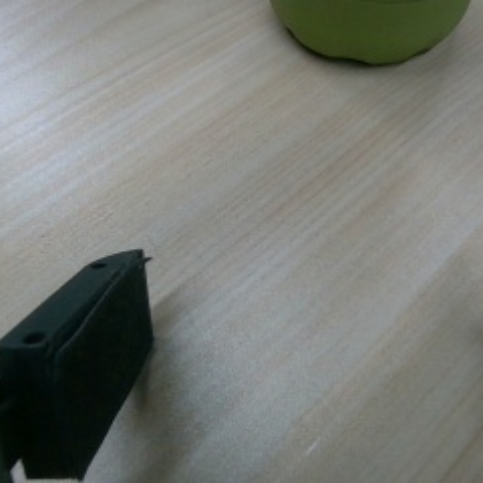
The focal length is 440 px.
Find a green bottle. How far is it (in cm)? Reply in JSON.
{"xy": [369, 23], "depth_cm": 13.0}
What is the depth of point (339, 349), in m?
0.10
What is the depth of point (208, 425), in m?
0.09
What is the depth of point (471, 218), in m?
0.12
